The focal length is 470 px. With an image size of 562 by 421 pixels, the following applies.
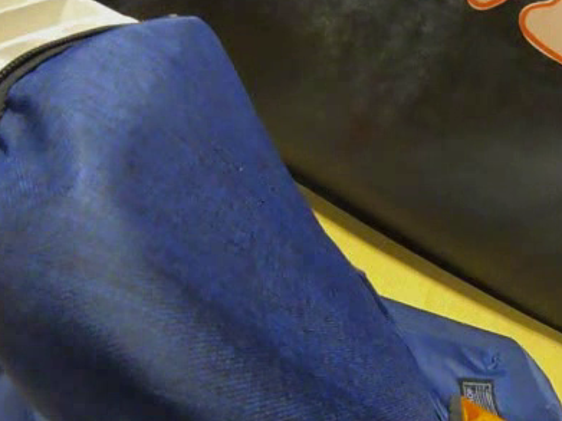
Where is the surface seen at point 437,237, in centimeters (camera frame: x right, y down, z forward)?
(19.2, 3.9, 54.6)

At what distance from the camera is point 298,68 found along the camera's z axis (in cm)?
52.4

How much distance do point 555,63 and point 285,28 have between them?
30.9cm

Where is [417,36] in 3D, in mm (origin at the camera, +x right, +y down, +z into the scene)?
(133, -212, 446)

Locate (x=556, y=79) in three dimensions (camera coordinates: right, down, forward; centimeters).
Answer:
(27.7, -16.0, 40.1)

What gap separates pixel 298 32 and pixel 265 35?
0.044 m

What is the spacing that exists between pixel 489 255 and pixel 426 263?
8.7 centimetres

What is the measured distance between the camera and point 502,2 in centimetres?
38.7

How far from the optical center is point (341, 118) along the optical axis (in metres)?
0.530

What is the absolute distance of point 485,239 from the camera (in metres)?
0.519

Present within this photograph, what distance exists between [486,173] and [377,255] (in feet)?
0.580

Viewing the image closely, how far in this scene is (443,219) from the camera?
53.1cm

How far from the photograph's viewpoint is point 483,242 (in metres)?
0.522

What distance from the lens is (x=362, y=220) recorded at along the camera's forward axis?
60.6 cm

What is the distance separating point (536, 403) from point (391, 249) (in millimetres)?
349

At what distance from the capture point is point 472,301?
54.4 centimetres

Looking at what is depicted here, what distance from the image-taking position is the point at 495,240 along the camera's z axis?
51.4 cm

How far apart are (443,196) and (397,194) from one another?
56mm
